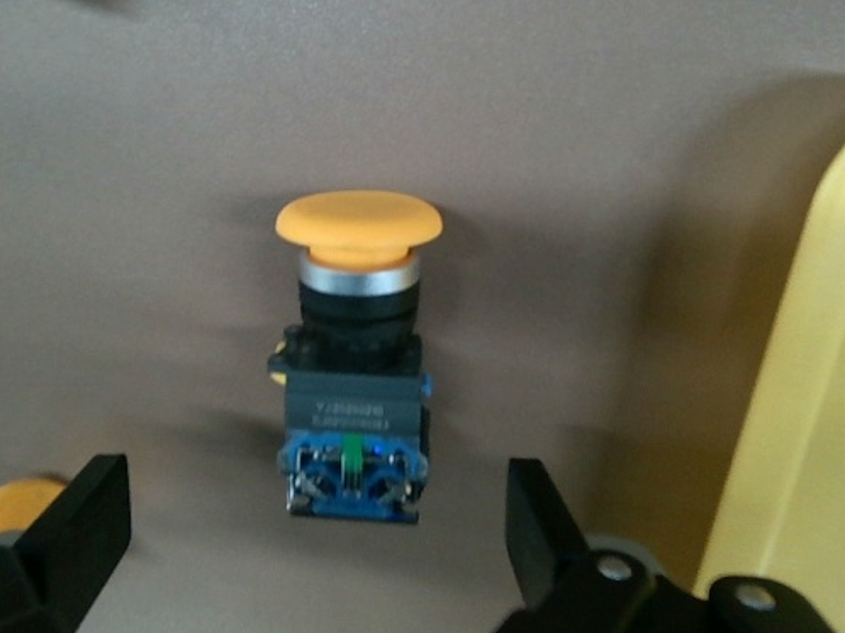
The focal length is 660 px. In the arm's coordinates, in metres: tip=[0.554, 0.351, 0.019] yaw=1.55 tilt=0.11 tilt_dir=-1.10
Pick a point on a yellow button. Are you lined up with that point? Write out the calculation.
Yellow button: at (353, 369)
Spot straight below the gripper: (325, 475)
Offset right in the picture ≈ 0.007 m
Offset up in the picture ≈ 0.029 m
Picture right, in the arm's axes = (cos(yaw), sin(yaw)) = (cos(1.55), sin(1.55)) = (0.021, 1.000)
Picture up, in the arm's axes = (-sin(yaw), cos(yaw)) = (-1.000, 0.021)
Move = offset right × picture right + offset up × picture up = 0.007 × (0.021, 1.000) + 0.029 × (-1.000, 0.021) = (-0.029, 0.008) m
Target = tip + move = (0.554, 0.351) + (-0.029, 0.008) = (0.525, 0.359) m
Distance to move = √((-0.029)² + 0.008²) = 0.030 m
Lined up (within 0.02 m)? 0.030 ≥ 0.02, so no
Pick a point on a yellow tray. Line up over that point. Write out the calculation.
Yellow tray: at (840, 386)
Spot straight below the gripper: (325, 475)
Offset right in the picture ≈ 0.134 m
Offset up in the picture ≈ 0.017 m
Picture right, in the arm's axes = (cos(yaw), sin(yaw)) = (cos(1.55), sin(1.55)) = (0.021, 1.000)
Picture up, in the arm's axes = (-sin(yaw), cos(yaw)) = (-1.000, 0.021)
Move = offset right × picture right + offset up × picture up = 0.134 × (0.021, 1.000) + 0.017 × (-1.000, 0.021) = (-0.014, 0.134) m
Target = tip + move = (0.554, 0.351) + (-0.014, 0.134) = (0.540, 0.485) m
Distance to move = √((-0.014)² + 0.134²) = 0.135 m
Lined up to begin with (within 0.02 m)? 0.135 ≥ 0.02, so no
